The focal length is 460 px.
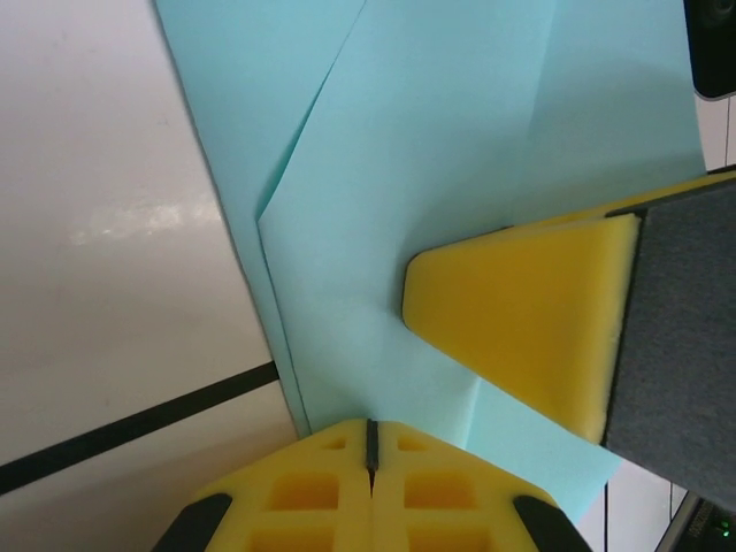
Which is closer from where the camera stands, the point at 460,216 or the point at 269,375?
the point at 269,375

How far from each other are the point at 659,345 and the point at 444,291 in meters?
0.037

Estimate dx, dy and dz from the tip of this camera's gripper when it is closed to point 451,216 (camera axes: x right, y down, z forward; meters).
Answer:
(0.020, -0.050, 0.020)

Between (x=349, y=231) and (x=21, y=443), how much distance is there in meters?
0.063

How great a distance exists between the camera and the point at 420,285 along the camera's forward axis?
94 mm

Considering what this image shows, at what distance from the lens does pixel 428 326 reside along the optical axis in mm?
92

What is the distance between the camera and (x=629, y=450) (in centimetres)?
6.5

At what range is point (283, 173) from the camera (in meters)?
0.083

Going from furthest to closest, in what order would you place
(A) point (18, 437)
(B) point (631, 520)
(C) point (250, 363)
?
(B) point (631, 520) > (C) point (250, 363) > (A) point (18, 437)

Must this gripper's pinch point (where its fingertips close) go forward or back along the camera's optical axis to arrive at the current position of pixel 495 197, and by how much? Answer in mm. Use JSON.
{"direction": "forward", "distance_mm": 28}

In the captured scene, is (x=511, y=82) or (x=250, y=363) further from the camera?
(x=511, y=82)

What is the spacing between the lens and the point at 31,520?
62mm

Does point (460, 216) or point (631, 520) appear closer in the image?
point (460, 216)

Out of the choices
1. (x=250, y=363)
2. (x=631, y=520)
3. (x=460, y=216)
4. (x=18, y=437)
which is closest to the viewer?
(x=18, y=437)

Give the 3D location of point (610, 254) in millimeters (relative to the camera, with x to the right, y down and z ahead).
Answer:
(35, -3, 64)

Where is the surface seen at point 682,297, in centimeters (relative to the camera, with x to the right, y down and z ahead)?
(4.2, 0.2, 6.0)

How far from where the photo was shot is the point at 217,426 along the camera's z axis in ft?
0.260

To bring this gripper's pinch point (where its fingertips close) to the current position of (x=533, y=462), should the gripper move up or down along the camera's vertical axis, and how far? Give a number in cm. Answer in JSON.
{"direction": "down", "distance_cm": 2.4}

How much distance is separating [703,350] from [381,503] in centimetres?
4.7

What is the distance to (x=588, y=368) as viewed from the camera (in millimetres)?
67

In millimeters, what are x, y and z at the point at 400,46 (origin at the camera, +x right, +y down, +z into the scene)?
(8, -51, 100)

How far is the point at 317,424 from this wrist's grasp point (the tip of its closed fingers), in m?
0.012

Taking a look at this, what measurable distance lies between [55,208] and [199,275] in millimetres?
22

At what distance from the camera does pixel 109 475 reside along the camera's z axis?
0.224 ft

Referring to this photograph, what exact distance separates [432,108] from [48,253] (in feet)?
0.274

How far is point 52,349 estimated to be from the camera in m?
0.062
